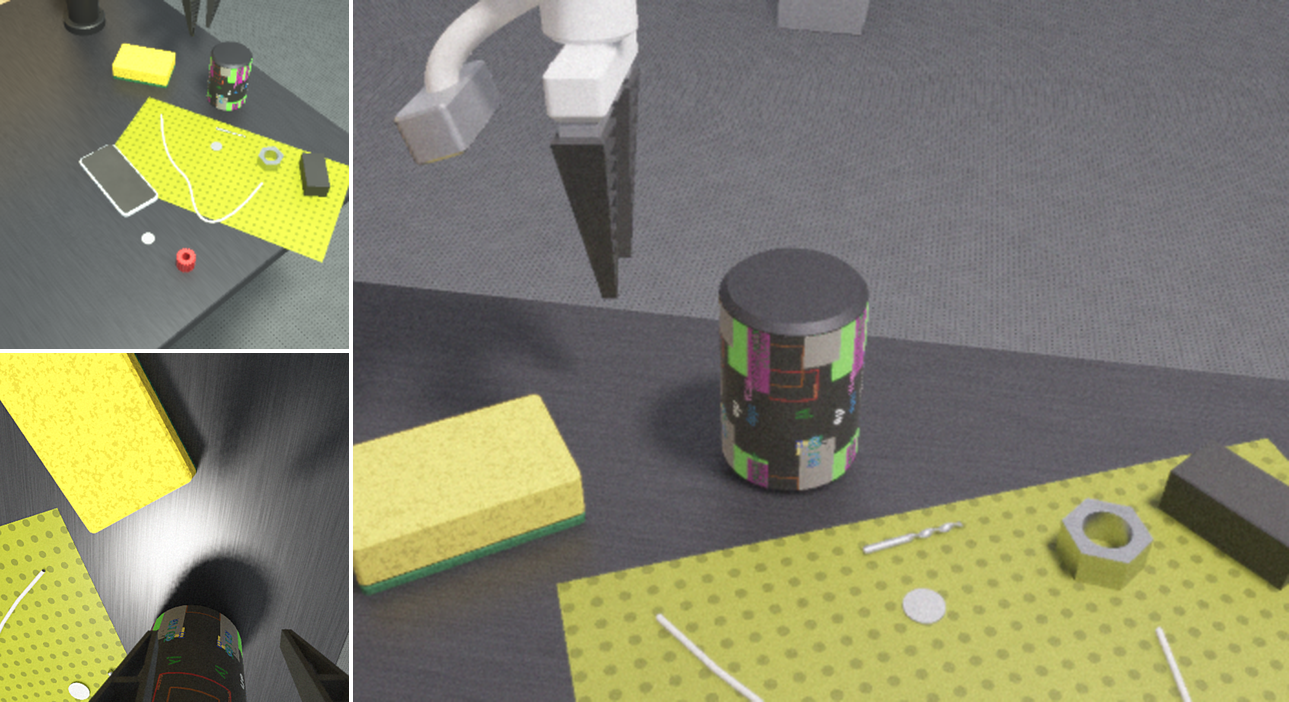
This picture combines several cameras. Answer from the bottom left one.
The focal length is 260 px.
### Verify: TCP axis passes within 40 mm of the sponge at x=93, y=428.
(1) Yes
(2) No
(2)

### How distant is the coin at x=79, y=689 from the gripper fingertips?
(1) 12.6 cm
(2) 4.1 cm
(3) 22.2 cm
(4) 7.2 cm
(3)

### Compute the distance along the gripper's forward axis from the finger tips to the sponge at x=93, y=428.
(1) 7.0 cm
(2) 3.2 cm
(1)

